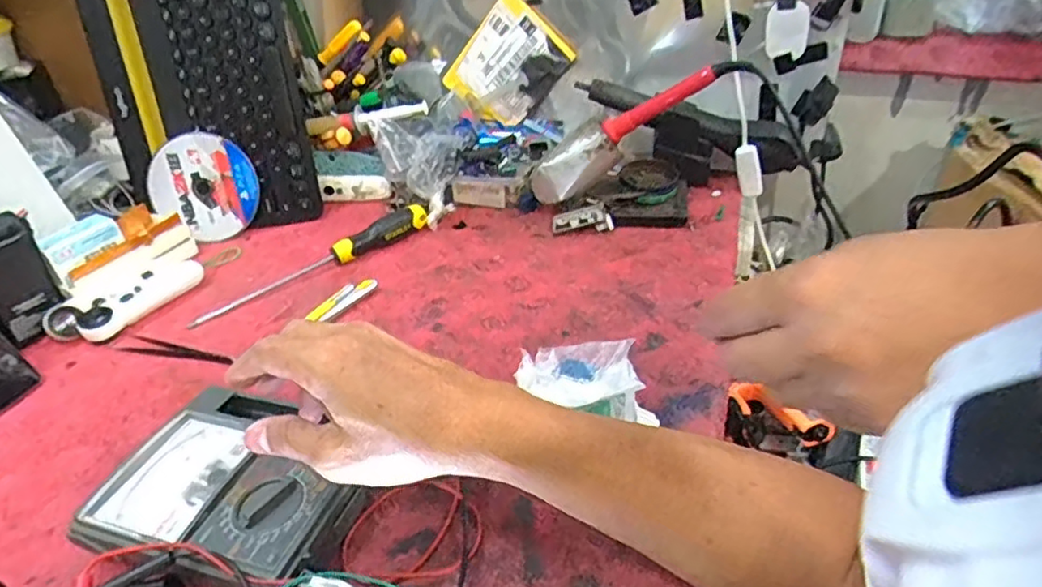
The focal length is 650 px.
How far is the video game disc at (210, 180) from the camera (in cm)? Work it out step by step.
Opposite edges: (146, 186), (260, 186)
Real span across the view ≈ 12.3 cm
Apparent span = 260 − 146 = 114 px
Distance = focal length × real span / apparent span = 650 × 12.3 / 114 = 70.1 cm
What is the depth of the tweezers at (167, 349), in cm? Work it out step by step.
Opposite edges: (115, 347), (232, 362)
Real span across the view ≈ 10.0 cm
Apparent span = √((232 − 115)² + (362 − 347)²) = 118 px
Distance = focal length × real span / apparent span = 650 × 10.0 / 118 = 55.1 cm
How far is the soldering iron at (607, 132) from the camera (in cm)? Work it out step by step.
Opposite edges: (544, 204), (732, 60)
Real span across the view ≈ 23.3 cm
Apparent span = √((732 − 544)² + (204 − 60)²) = 237 px
Distance = focal length × real span / apparent span = 650 × 23.3 / 237 = 63.9 cm
